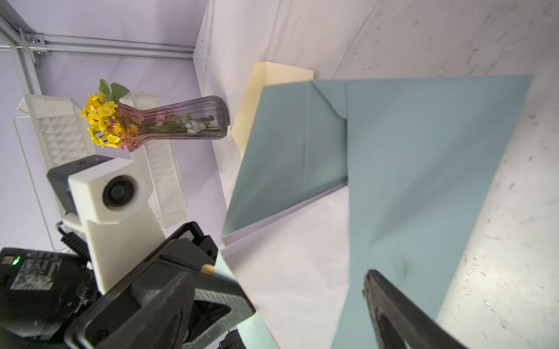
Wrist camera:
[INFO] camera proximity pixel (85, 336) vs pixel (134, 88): Pixel (85, 336)
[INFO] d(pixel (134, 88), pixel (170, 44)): 17.1 centimetres
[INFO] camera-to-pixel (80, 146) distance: 47.8 centimetres
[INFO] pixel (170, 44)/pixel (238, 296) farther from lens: Pixel (170, 44)
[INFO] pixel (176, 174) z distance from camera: 55.6 centimetres
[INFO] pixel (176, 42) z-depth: 60.8 centimetres
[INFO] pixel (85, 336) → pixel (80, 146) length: 54.3 centimetres
